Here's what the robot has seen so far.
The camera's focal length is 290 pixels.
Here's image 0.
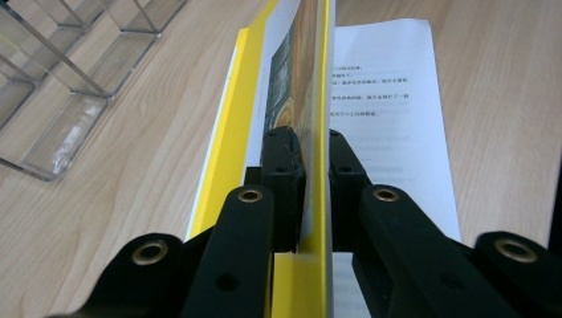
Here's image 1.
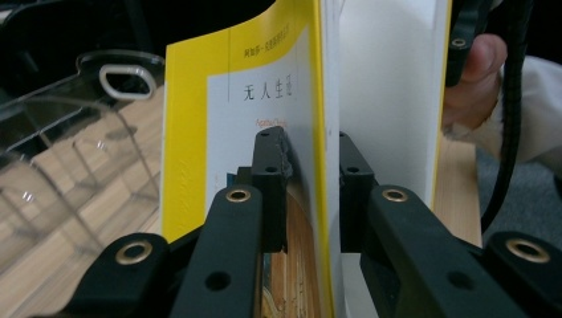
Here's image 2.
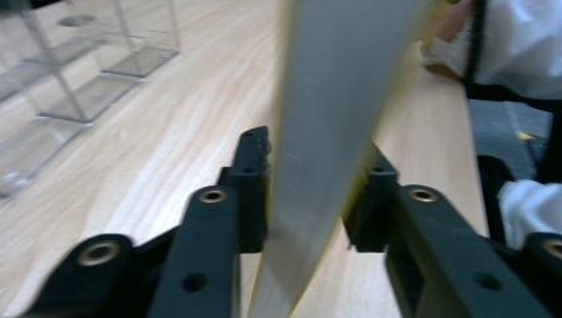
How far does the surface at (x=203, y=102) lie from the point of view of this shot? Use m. 0.277 m
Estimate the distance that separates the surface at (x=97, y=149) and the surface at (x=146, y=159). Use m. 0.043 m
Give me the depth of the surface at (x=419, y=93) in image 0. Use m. 0.195 m
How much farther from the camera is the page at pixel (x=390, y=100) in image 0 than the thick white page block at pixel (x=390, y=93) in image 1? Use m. 0.087 m
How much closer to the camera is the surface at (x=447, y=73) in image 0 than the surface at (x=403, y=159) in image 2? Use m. 0.034 m
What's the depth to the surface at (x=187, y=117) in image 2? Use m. 0.259 m
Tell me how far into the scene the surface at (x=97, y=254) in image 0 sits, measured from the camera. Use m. 0.187 m
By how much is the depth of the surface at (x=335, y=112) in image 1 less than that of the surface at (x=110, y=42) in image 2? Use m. 0.277 m
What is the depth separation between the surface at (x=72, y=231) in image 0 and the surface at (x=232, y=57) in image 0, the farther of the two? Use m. 0.048 m
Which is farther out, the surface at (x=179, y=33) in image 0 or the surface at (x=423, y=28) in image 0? the surface at (x=179, y=33) in image 0
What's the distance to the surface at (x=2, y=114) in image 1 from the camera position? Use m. 0.291 m
